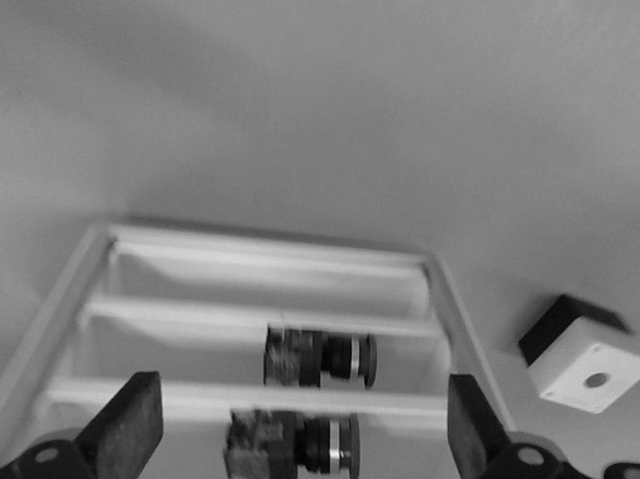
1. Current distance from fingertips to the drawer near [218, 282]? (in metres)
0.252 m
